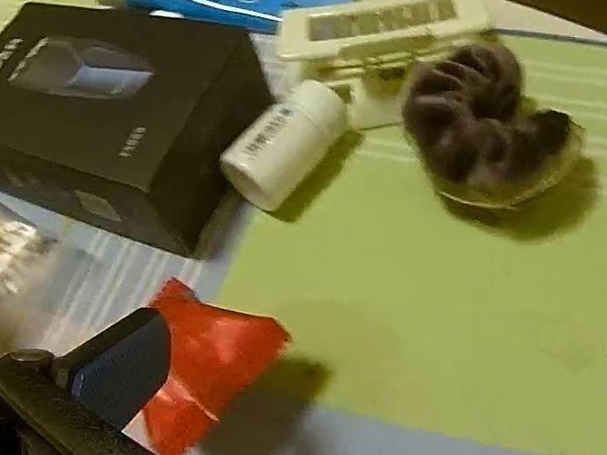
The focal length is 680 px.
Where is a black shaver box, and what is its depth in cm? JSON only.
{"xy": [105, 121], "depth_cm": 22.8}
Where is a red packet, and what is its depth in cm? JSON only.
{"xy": [213, 365], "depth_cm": 17.4}
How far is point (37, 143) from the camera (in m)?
0.227
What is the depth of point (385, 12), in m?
0.275
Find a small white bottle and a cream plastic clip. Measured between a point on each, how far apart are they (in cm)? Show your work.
Small white bottle: at (285, 143), depth ≈ 24.0 cm
Cream plastic clip: at (385, 35), depth ≈ 26.3 cm
Difference across the image ≈ 5.6 cm
Depth difference = 26.3 − 24.0 = 2.3 cm
Straight-line distance = √(difference across the image² + depth difference²) = √(5.6² + 2.3²) = 6.1 cm
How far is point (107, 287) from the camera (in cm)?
23.8
